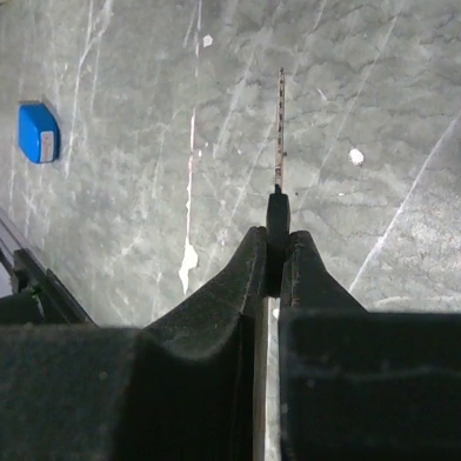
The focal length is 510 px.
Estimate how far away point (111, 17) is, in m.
0.34
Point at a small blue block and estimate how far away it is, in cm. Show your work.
Position in the image: (38, 132)
Edge pixels: (39, 102), (39, 164)
Apparent size = 164 − 102 = 62 px
Real size ≈ 5.5 cm
Depth = focal length × real size / apparent size = 510 × 5.5 / 62 = 45.2 cm
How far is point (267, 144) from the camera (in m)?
0.24
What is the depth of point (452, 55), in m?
0.17
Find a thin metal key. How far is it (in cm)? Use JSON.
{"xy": [279, 138], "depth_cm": 22.3}
